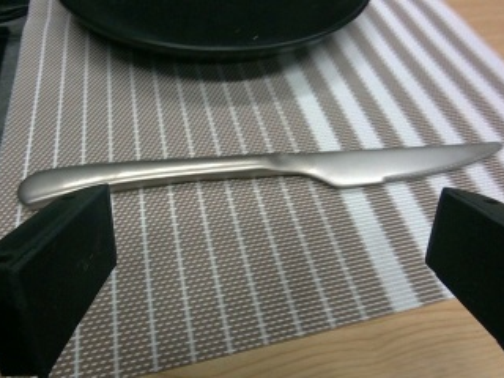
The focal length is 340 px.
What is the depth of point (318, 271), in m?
0.13
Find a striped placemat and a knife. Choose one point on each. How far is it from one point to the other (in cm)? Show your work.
Striped placemat: pixel (237, 260), depth: about 13.5 cm
Knife: pixel (252, 169), depth: about 15.4 cm
Offset across the image: about 3.8 cm
Depth offset = 15.4 - 13.5 = 1.9 cm
Straight-line distance = sqrt(offset across the image^2 + depth offset^2) = sqrt(3.8^2 + 1.9^2) = 4.2 cm
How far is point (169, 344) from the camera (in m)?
0.12
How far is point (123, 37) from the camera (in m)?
0.18
